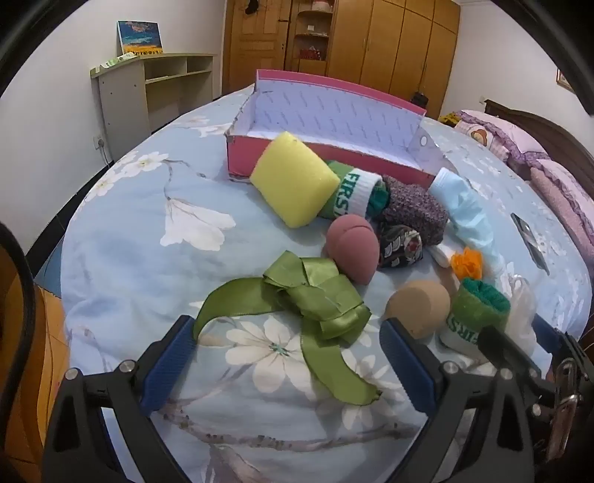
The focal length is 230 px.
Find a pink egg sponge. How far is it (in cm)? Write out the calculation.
Position in the image: (351, 240)
Opposite edges: (331, 223), (376, 268)
Size in pixels = √((376 − 331)² + (268 − 223)²) = 64 px
Actual size ≈ 4.5 cm
Depth = focal length × actual size ÷ size in pixels = 230 × 4.5 ÷ 64 = 16.2 cm
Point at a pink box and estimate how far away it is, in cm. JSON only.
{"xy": [359, 126], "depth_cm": 32.0}
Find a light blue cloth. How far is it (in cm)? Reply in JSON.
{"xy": [166, 229], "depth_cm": 16.7}
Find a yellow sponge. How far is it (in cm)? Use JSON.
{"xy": [293, 180], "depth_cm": 17.1}
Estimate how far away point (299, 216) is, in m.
0.18
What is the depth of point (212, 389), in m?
0.10
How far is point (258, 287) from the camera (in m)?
0.15
